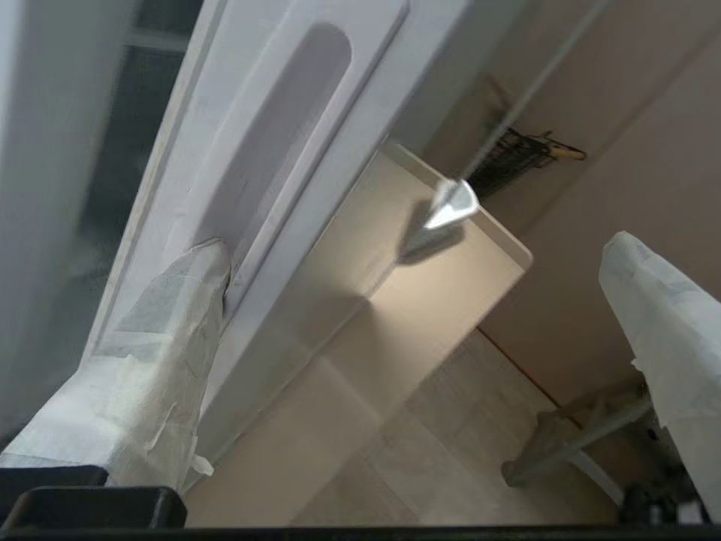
From the viewpoint of this photo, the surface at (409, 508) is 148 cm away.
The surface at (468, 485) and the surface at (574, 306) sit about 85 cm from each other.
The depth offset of the surface at (574, 306) relative to the surface at (468, 485) is 32 cm.
The distance between the lens and the surface at (603, 340) is 198 cm.
The distance between the lens and the surface at (541, 161) is 181 cm.
The surface at (704, 77) lies at roughly 153 cm from the camera.
The surface at (603, 340) and the surface at (541, 161) sit about 79 cm from each other.
The z-distance from the camera to the surface at (520, 194) is 193 cm.
